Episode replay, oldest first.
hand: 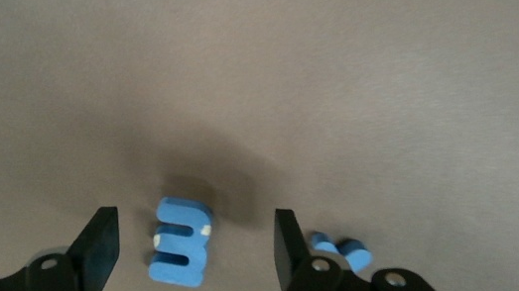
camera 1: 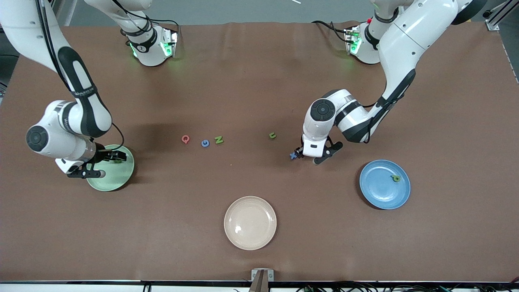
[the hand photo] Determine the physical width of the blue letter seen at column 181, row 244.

24mm

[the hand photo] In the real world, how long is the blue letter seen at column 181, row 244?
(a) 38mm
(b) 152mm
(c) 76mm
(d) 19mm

(a)

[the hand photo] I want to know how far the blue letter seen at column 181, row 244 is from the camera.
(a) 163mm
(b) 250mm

(a)

